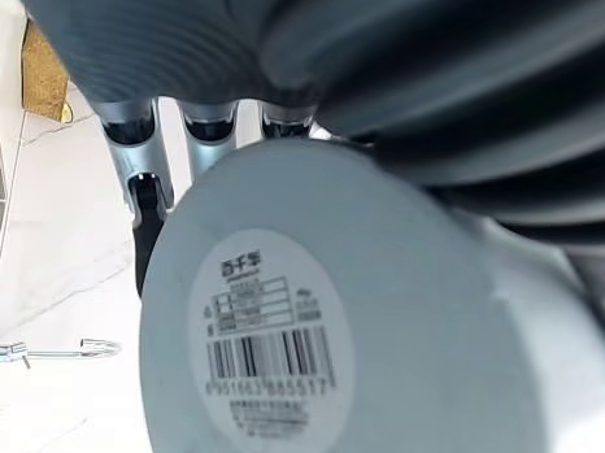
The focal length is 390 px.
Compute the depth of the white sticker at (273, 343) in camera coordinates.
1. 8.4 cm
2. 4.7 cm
1. 8.4 cm
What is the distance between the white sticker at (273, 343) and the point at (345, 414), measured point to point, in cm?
1.9 cm
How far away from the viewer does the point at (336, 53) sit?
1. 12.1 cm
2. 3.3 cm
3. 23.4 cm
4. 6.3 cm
4. 6.3 cm
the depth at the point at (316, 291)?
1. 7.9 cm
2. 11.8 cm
1. 7.9 cm
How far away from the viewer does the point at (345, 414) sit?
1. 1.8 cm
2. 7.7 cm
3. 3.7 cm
2. 7.7 cm
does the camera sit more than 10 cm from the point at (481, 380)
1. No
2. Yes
1. No
